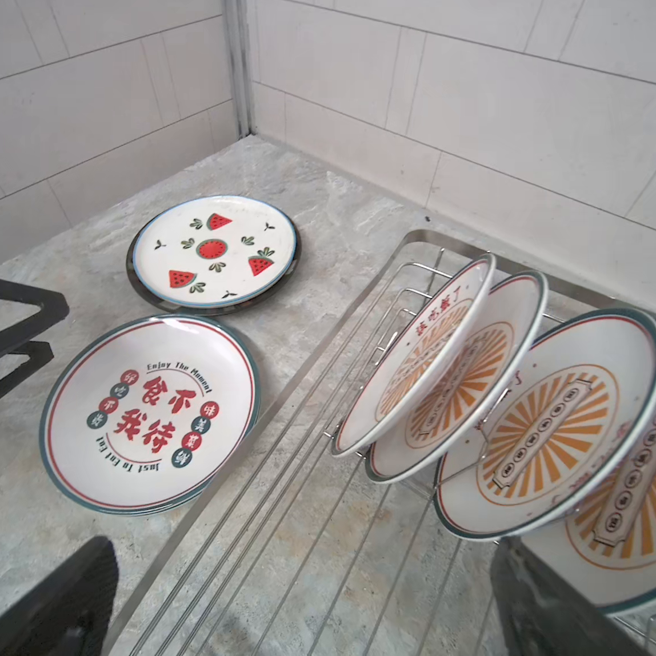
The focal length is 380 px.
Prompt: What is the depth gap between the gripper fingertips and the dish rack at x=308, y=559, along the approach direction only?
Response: The dish rack at x=308, y=559: 138 mm.

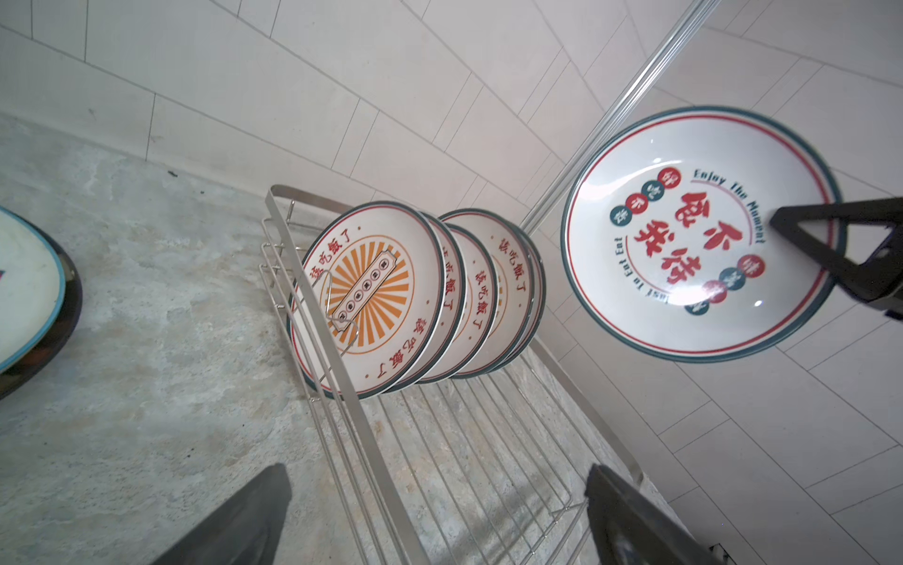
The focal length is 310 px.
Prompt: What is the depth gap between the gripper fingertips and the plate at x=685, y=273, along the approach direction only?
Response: The plate at x=685, y=273: 189 mm.

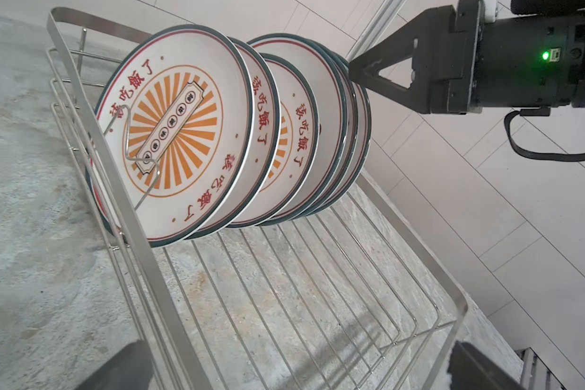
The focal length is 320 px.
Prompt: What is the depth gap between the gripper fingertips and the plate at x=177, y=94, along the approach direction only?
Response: The plate at x=177, y=94: 224 mm.

